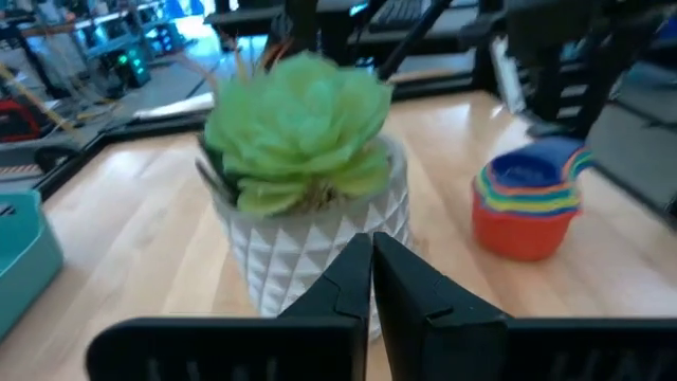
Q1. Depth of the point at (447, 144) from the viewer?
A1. 48.0 centimeters

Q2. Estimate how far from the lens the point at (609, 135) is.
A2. 192.0 centimeters

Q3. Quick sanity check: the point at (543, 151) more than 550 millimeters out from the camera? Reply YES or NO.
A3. NO

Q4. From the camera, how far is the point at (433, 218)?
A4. 35.4 centimeters

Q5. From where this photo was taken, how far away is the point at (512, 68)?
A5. 55.9 centimeters

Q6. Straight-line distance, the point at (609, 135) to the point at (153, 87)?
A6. 446.1 centimeters

